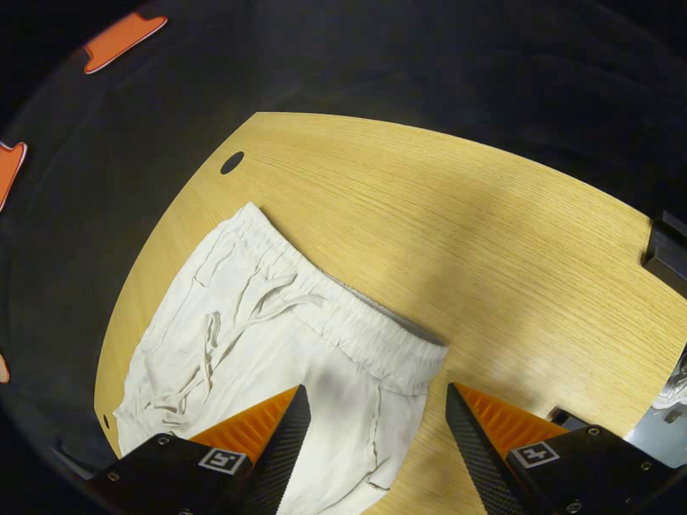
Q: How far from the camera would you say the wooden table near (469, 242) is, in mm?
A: 190 millimeters
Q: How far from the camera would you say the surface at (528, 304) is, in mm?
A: 151 millimeters
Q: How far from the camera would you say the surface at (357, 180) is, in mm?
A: 269 millimeters
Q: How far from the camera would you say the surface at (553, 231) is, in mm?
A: 161 millimeters
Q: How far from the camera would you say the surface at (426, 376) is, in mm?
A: 148 millimeters
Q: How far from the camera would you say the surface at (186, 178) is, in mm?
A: 476 millimeters
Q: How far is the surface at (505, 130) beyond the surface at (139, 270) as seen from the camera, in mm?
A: 139 millimeters
